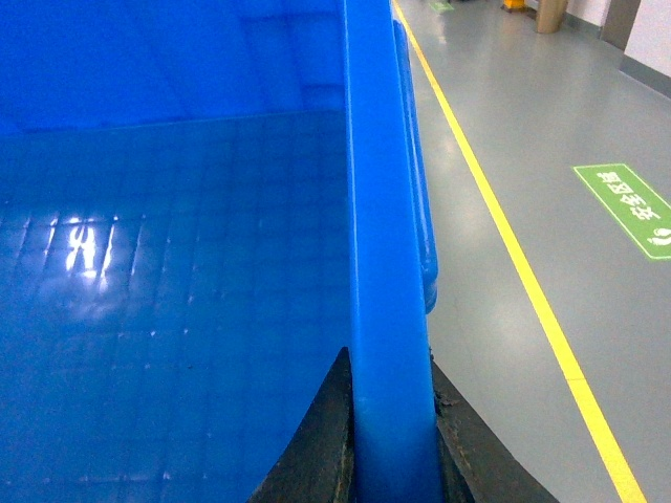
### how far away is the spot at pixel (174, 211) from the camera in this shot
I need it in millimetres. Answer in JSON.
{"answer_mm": 292}

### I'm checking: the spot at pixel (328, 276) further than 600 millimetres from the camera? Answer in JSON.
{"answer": false}

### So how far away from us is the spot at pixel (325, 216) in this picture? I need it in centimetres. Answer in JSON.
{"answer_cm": 28.4}

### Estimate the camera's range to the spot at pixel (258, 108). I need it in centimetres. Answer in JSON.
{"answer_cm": 31.2}

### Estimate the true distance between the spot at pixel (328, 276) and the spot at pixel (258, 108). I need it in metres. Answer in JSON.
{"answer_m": 0.142}

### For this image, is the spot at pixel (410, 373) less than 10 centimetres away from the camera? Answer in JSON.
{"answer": true}

